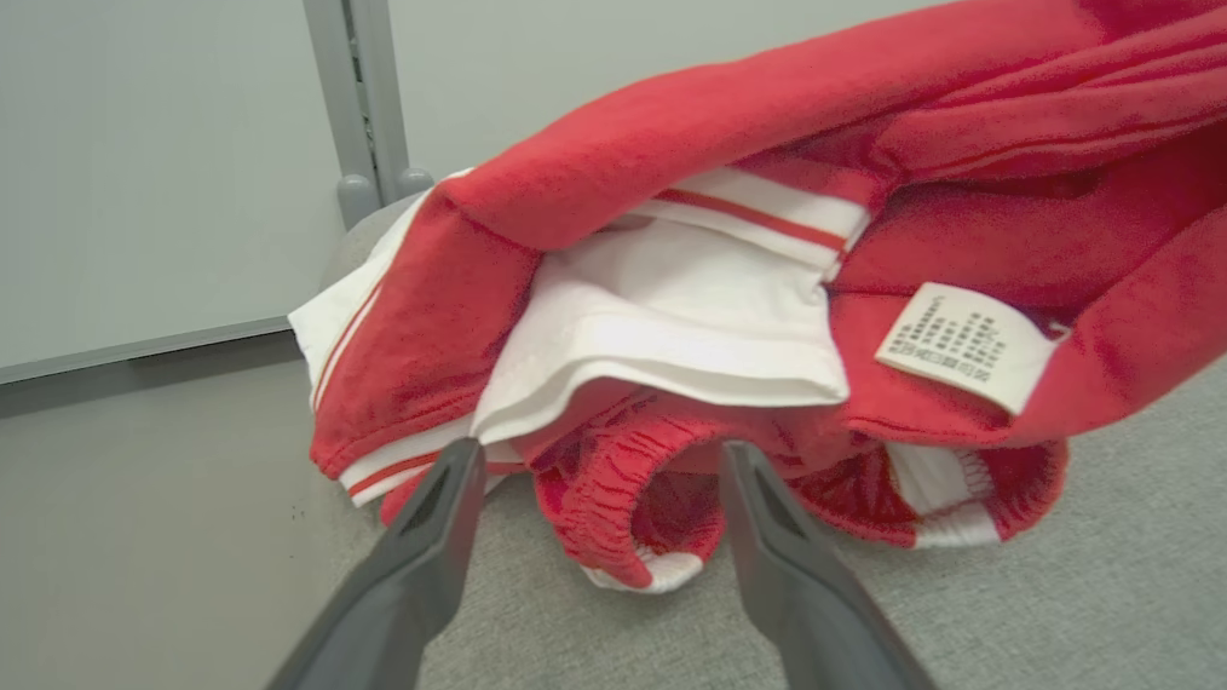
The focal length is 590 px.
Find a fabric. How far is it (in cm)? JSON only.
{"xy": [1044, 124], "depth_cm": 11.8}
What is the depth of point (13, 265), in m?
0.58
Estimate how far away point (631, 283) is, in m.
0.15
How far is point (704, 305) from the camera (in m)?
0.14
